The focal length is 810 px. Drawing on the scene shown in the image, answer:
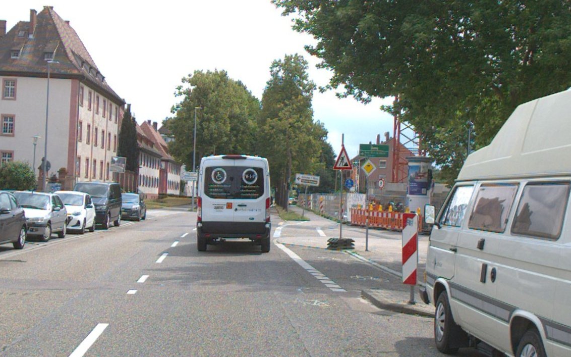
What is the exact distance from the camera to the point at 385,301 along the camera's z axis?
472 inches

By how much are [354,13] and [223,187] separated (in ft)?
17.8

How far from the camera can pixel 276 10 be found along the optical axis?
65.7 ft

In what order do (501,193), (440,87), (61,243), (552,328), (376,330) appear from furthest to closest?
(61,243) > (440,87) > (376,330) > (501,193) > (552,328)

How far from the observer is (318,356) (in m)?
7.94

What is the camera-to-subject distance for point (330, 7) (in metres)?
20.1

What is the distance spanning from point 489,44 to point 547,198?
1291cm

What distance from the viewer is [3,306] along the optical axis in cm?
1070

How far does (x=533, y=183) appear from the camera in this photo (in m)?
7.02

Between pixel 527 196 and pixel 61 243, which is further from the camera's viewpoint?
pixel 61 243

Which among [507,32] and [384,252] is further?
[384,252]

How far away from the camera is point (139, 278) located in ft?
48.3

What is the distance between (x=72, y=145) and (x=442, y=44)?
204 ft

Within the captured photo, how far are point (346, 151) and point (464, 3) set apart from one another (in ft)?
26.0

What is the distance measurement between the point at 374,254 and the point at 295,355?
54.0 feet

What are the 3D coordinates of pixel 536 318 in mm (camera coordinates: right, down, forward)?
(1941, 1035, 6396)

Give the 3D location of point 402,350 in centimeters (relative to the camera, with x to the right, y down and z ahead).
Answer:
(122, 170, 852)

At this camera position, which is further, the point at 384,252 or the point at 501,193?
the point at 384,252

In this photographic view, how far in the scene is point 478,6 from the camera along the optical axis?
736 inches

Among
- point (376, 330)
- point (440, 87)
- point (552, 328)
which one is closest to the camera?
point (552, 328)

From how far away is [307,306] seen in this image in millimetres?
11530

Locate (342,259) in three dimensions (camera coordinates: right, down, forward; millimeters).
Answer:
(1498, 2034, 21641)

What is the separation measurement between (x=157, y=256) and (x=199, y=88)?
58532 mm
